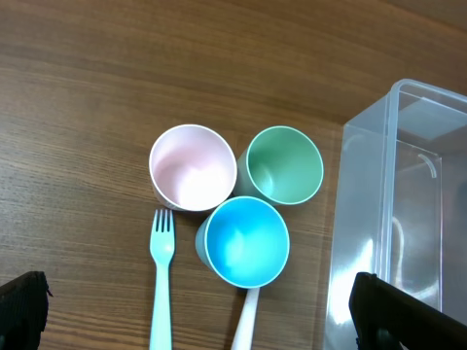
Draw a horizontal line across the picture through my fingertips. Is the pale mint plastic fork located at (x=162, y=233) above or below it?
above

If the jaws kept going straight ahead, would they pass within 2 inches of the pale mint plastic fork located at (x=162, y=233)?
no

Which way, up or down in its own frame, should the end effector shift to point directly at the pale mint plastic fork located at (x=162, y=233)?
down

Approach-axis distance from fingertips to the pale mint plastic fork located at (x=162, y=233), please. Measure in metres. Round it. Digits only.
0.20

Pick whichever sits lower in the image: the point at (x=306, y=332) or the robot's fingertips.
the point at (x=306, y=332)

